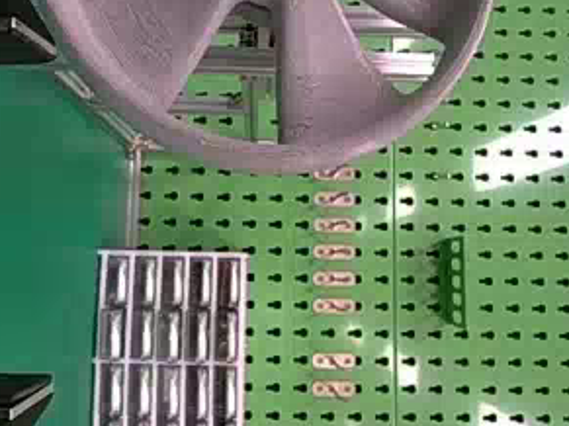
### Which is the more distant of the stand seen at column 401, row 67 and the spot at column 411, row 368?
The spot at column 411, row 368, it's more distant.

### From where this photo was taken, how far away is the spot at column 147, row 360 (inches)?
Maybe 23.4 in.

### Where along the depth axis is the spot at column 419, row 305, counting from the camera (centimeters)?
Close to 78.4 cm.

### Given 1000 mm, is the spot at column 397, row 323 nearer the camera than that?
yes

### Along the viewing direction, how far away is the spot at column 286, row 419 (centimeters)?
73.9 cm.

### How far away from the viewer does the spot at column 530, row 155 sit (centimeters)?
Close to 84.2 cm.

